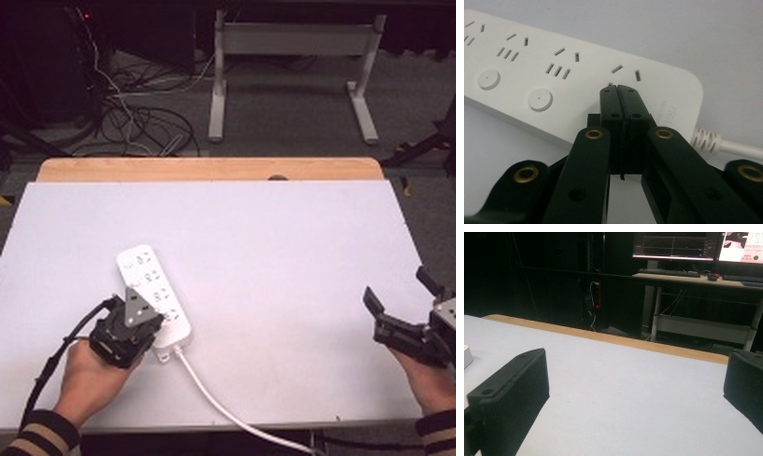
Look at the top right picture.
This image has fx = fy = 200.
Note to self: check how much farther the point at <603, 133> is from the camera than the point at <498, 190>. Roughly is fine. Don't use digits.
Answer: twenty-five millimetres
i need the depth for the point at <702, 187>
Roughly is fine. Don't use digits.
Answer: fifty-five millimetres
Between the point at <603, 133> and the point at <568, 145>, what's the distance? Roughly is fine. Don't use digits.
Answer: fifty-one millimetres
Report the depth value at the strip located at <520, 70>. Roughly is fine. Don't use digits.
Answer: one hundred thirty-six millimetres
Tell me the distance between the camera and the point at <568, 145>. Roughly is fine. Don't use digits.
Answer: one hundred twenty-two millimetres
